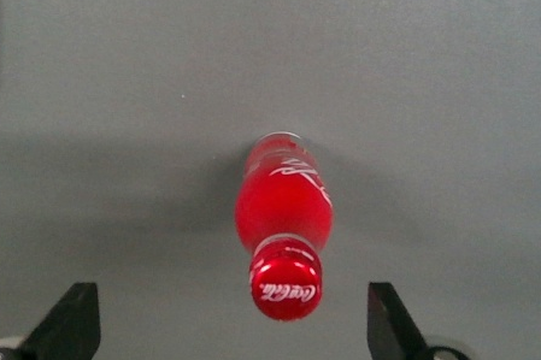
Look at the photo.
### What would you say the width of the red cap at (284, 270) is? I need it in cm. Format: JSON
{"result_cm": 2.6}

